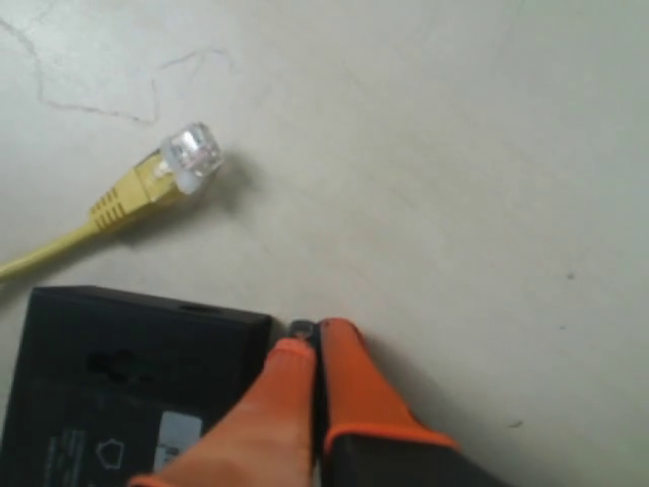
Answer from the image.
farther one between the spot at (169, 410) and the spot at (250, 308): The spot at (250, 308)
estimated depth of the spot at (526, 365): 11.8 centimetres
the spot at (441, 304) depth from viewpoint: 11.9 centimetres
the spot at (53, 291) depth (from camera): 11.0 centimetres
the spot at (416, 28) depth (from camera): 13.0 centimetres
the spot at (169, 410) ↔ the spot at (250, 308) distance: 3.0 centimetres
camera range to the spot at (456, 333): 11.8 centimetres
